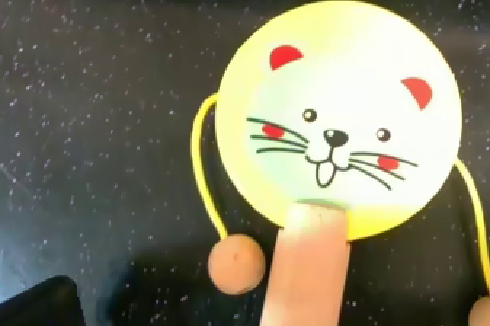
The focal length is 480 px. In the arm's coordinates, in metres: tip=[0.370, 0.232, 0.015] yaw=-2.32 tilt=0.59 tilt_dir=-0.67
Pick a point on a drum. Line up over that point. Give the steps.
Drum: pixel (339, 140)
Going straight down, the gripper lands at: (308, 290)
Error right in the image ≈ 0.005 m
Error up in the image ≈ 0.031 m
Image right, in the arm's axes = (cos(yaw), sin(yaw)) = (cos(-2.32), sin(-2.32)) = (-0.681, -0.732)
Image up, in the arm's axes = (-sin(yaw), cos(yaw)) = (0.732, -0.681)
Move = error right × image right + error up × image up = 0.005 × (-0.681, -0.732) + 0.031 × (0.732, -0.681) = (0.019, -0.025) m
New position = tip + move = (0.370, 0.232) + (0.019, -0.025) = (0.389, 0.207) m
Length of the move = √(0.019² + (-0.025)²) = 0.031 m
Lined up before the move (within 0.02 m)? 0.031 ≥ 0.02, so no
